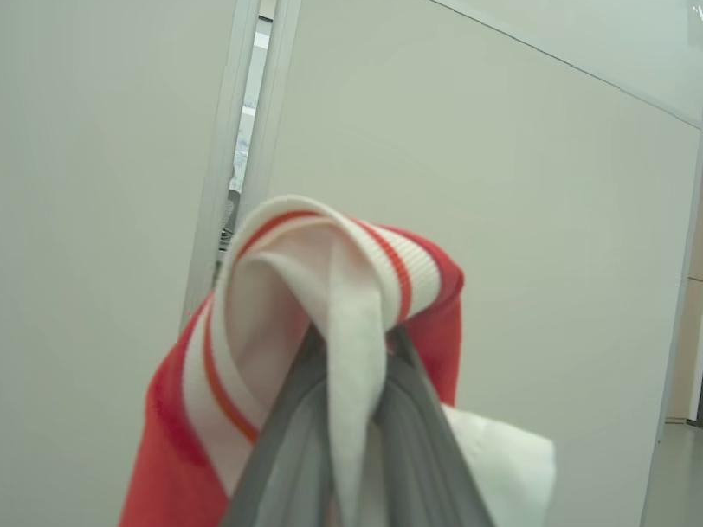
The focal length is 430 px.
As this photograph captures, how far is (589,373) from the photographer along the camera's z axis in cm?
87.7

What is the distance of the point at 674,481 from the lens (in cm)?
224.3

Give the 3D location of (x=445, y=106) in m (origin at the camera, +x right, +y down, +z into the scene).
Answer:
(0.164, -0.272, 0.741)

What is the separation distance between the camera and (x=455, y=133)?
2.462 feet

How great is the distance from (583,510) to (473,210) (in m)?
0.681

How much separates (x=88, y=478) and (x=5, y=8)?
62.5 cm

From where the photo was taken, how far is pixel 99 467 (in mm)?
564

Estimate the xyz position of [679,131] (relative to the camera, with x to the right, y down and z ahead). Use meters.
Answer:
(0.753, -0.302, 0.970)

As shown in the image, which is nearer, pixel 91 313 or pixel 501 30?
pixel 91 313

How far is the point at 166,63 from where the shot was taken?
0.580 meters

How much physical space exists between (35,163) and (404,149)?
53.4 cm

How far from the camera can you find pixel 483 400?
78.4cm

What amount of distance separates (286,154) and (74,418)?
0.472 m

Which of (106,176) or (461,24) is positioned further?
(461,24)

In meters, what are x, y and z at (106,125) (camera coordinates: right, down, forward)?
(-0.328, -0.184, 0.555)

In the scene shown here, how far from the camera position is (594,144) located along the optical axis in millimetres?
871

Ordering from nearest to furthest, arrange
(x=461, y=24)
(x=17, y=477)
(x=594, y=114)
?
(x=17, y=477), (x=461, y=24), (x=594, y=114)

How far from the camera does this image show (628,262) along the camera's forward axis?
0.913 meters

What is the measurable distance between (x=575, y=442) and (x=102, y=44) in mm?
1078

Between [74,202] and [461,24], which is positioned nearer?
[74,202]

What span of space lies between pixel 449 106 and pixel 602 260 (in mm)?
461

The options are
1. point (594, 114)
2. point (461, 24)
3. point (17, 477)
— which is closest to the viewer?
point (17, 477)

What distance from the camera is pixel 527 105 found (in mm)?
805
